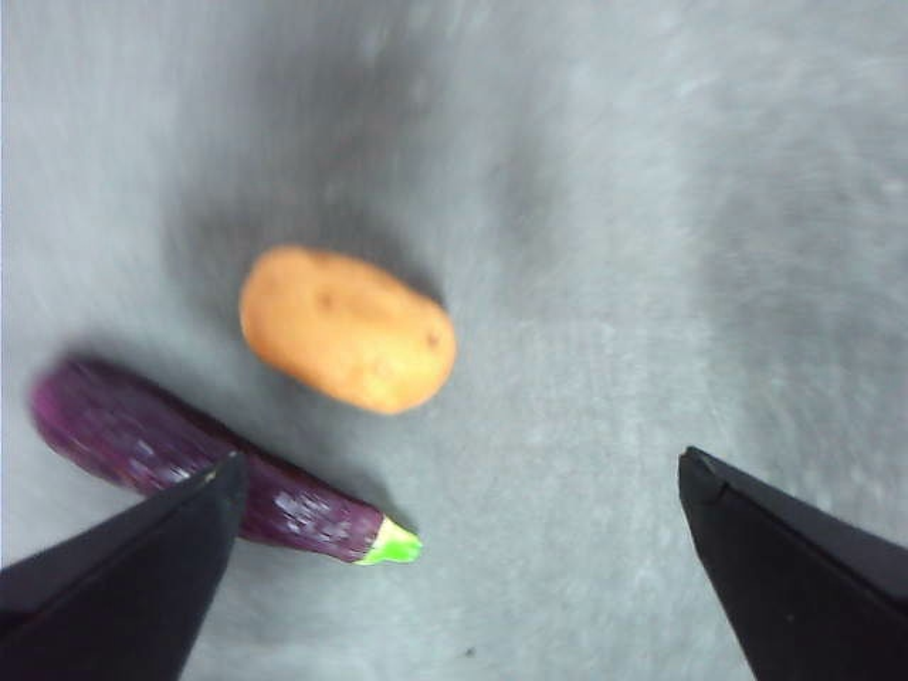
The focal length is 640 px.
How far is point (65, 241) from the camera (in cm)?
28.4
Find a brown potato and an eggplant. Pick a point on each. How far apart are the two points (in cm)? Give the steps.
Brown potato: pixel (327, 315), depth ≈ 25.6 cm
Eggplant: pixel (100, 414), depth ≈ 24.8 cm
Offset across the image ≈ 9.3 cm
Depth offset = 25.6 - 24.8 = 0.8 cm
Distance = √(offset across the image² + depth offset²) = √(9.3² + 0.8²) = 9.3 cm
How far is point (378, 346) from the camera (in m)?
0.260
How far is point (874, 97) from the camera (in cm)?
41.6
